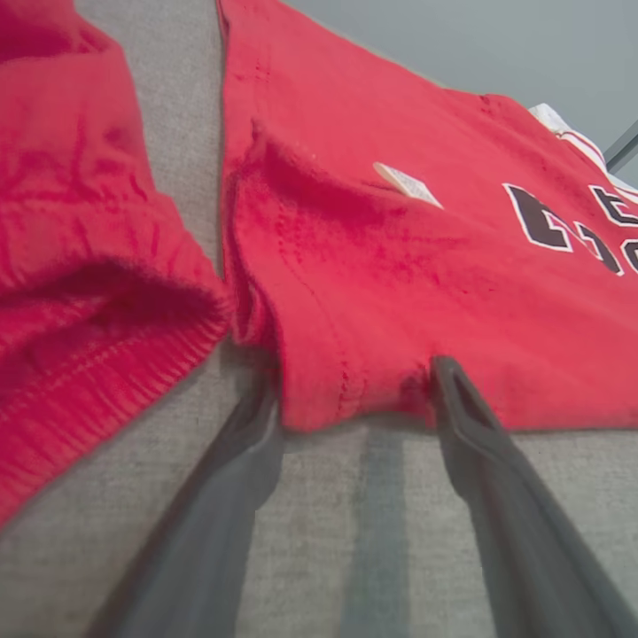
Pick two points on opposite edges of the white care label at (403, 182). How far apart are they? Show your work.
Actual size ≈ 3.1 cm
Opposite edges: (374, 168), (436, 199)
Apparent size = √((436 − 374)² + (199 − 168)²) = 69 px
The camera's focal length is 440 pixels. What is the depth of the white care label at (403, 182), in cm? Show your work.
Depth = focal length × actual size / apparent size = 440 × 3.1 / 69 = 19.8 cm
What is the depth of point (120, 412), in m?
0.08
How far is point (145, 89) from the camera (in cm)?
13.9
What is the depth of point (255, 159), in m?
0.13
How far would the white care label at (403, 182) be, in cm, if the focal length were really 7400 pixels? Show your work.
Depth = focal length × actual size / apparent size = 7400 × 3.1 / 69 = 332.5 cm
